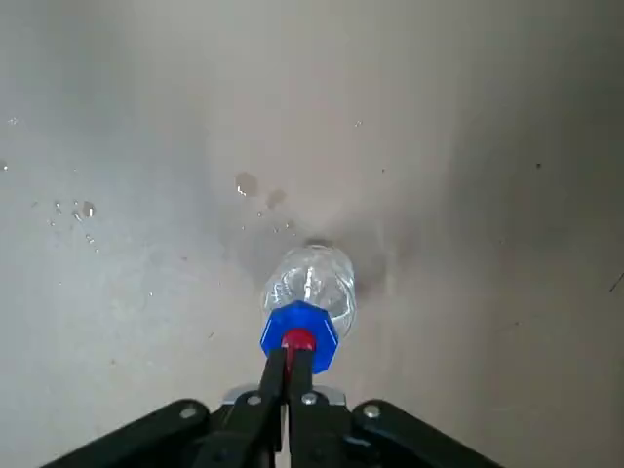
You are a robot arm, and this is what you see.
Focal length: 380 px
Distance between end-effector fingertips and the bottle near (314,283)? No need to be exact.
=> around 7 centimetres
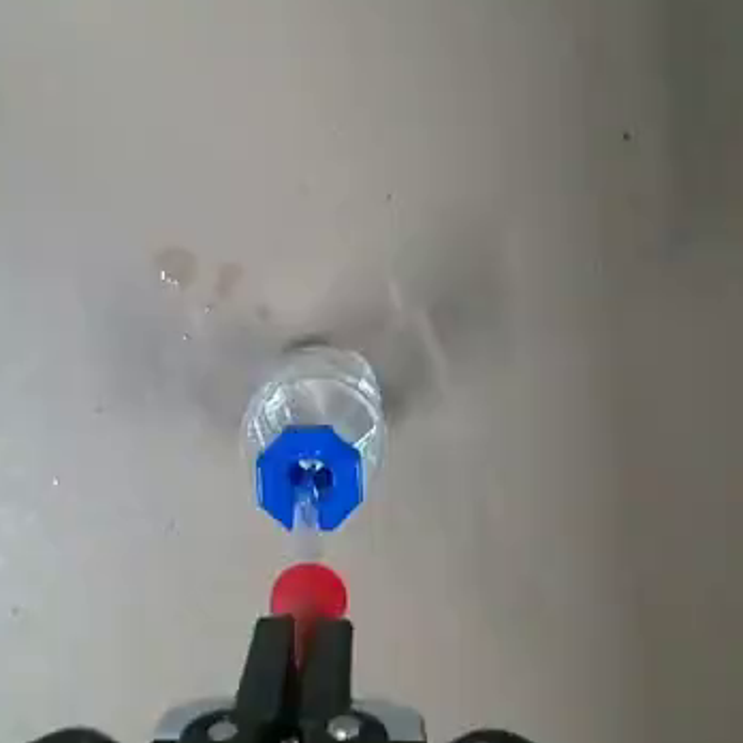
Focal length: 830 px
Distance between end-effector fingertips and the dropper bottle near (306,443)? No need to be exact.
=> around 12 centimetres
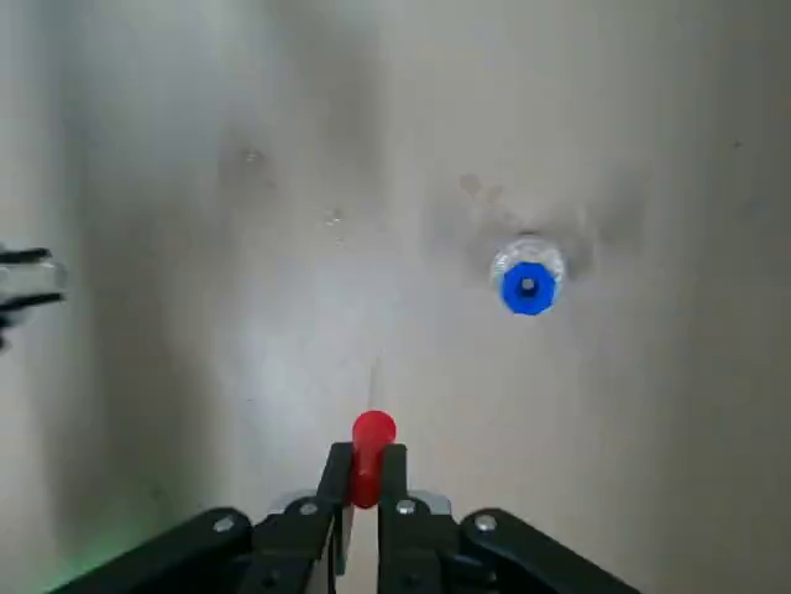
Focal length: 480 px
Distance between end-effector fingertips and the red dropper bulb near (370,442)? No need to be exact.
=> around 1 centimetre
